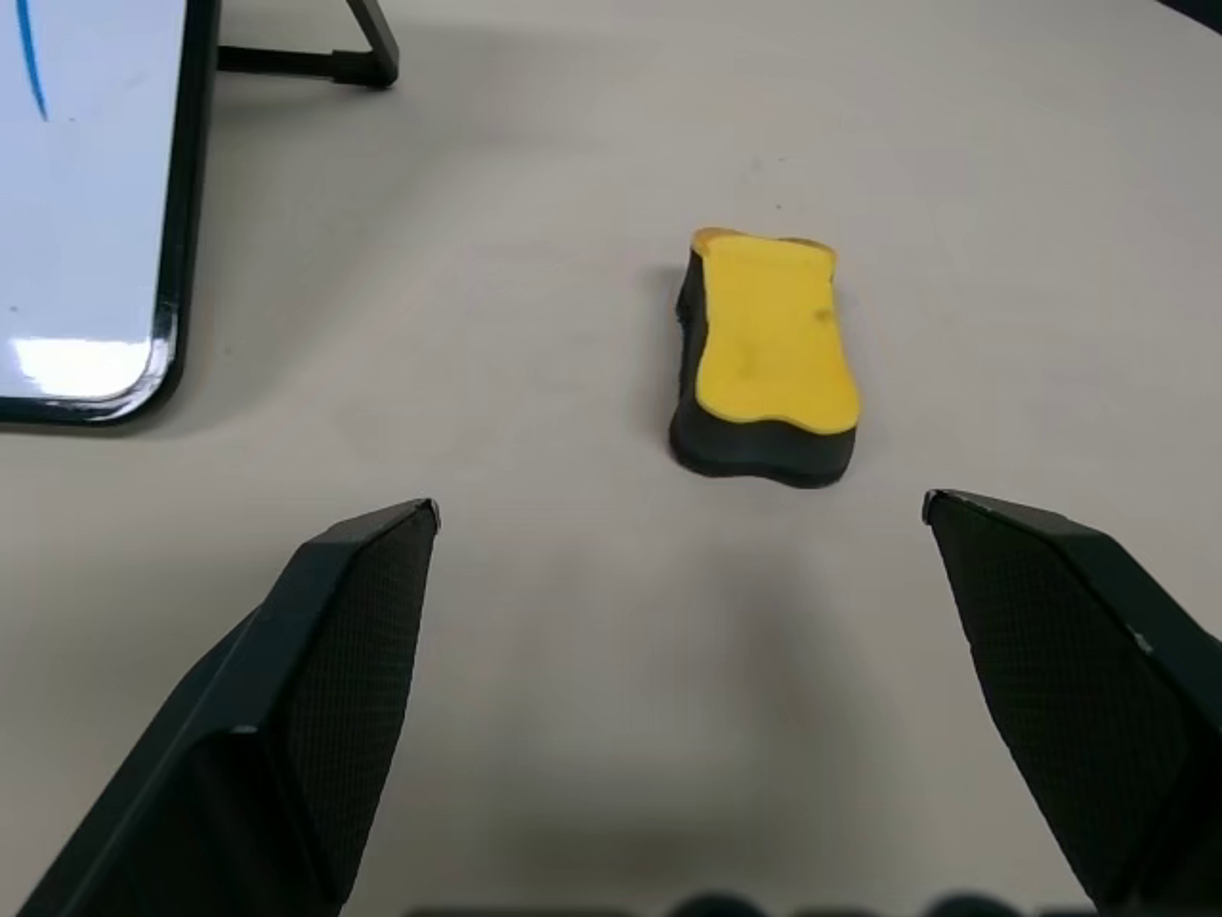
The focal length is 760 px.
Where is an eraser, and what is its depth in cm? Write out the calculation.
Position in the image: (768, 358)
Edge pixels: (681, 353), (849, 363)
Apparent size = √((849 - 681)² + (363 - 353)²) = 168 px
True size ≈ 3.8 cm
Distance = focal length × true size / apparent size = 760 × 3.8 / 168 = 17.2 cm
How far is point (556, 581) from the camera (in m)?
0.146
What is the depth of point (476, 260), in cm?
20.4
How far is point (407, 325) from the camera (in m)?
0.185
